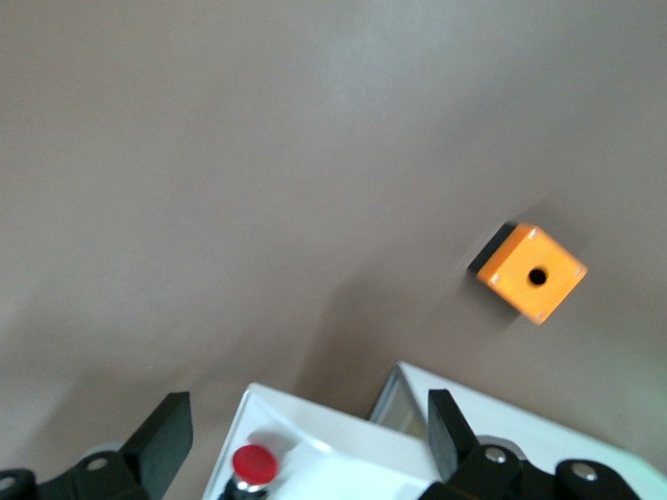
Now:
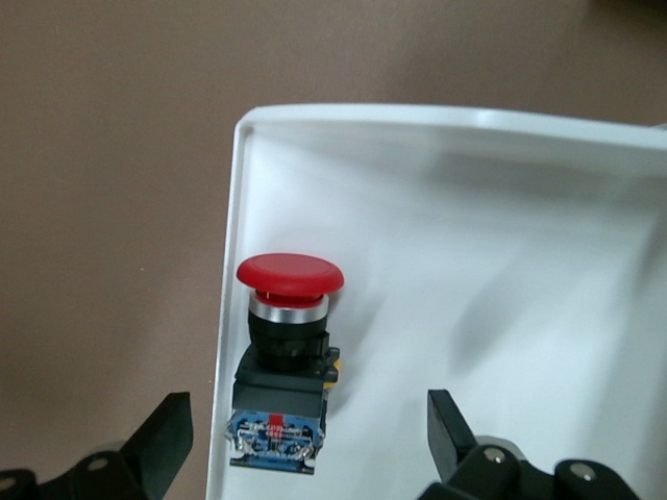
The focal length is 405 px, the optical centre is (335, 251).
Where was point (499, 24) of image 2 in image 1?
[408, 283]
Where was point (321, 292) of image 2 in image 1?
[267, 473]
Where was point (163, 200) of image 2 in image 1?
[177, 329]
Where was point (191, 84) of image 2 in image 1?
[215, 267]
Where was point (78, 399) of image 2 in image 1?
[78, 440]
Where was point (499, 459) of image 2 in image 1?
on the gripper
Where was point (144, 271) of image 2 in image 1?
[151, 369]
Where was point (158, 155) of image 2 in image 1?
[182, 302]
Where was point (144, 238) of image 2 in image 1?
[157, 349]
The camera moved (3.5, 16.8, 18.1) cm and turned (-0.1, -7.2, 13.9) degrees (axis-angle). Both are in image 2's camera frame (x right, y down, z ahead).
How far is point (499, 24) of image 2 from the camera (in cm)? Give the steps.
Match in image 1: (408, 283)
Lens distortion: small
Without the rotation = (408, 283) rotated by (0.1, 7.2, -13.9) degrees = (467, 258)
Shift in y = 258 − 24 = 234 px
Pixels from centre = 258 − 251 = 7 px
Depth = (focal length × move down − pixels from centre × move ahead) / shift = (405 × 16.8 − 7 × 18.1) / 234 = (6804 − 126.7) / 234 = 6677.3 / 234 = 28.5 cm
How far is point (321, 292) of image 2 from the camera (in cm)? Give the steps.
Match in image 1: (267, 473)
Lens distortion: small
Without the rotation = (267, 473) rotated by (0.1, 7.2, -13.9) degrees = (373, 475)
Shift in y = 475 − 292 = 183 px
Pixels from centre = 475 − 251 = 224 px
Depth = (focal length × move down − pixels from centre × move ahead) / shift = (405 × 16.8 − 224 × 18.1) / 183 = (6804 − 4054.4) / 183 = 2749.6 / 183 = 15.0 cm
